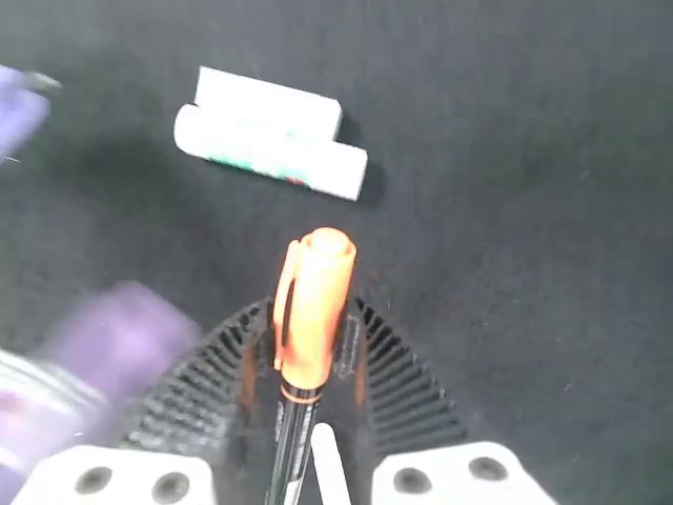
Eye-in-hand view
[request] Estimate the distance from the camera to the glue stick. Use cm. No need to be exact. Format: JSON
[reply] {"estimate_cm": 22}
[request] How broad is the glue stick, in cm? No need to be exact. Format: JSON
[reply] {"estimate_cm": 2}
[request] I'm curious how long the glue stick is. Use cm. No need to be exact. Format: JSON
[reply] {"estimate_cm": 9}
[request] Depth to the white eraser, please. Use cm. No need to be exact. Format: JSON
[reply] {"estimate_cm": 22}
